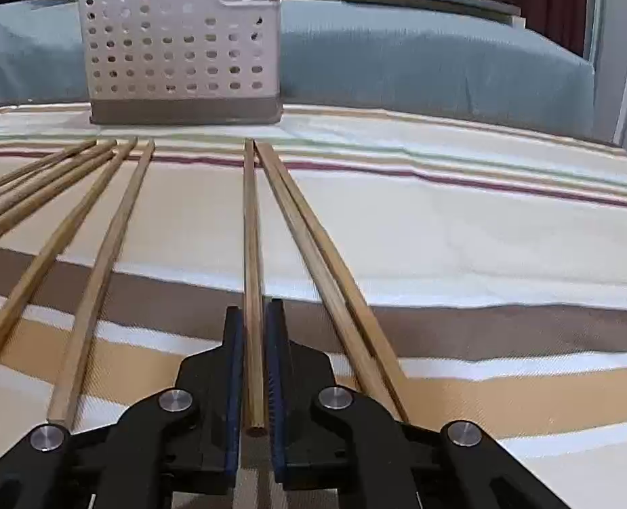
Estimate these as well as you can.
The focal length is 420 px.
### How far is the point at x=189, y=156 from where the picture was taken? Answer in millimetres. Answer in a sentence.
Its depth is about 277 mm.

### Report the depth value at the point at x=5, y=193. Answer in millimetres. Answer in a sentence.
The depth is 217 mm.

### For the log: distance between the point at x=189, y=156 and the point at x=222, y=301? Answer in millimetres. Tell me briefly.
Roughly 155 mm.

